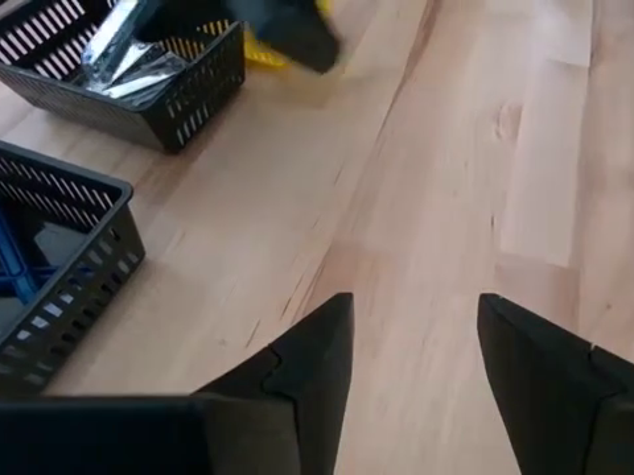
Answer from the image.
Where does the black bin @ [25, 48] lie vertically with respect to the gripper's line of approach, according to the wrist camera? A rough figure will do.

Up 0.08 m.

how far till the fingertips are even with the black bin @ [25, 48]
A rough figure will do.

Roughly 0.23 m.

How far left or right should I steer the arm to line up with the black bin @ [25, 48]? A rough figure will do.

Left 0.26 m.

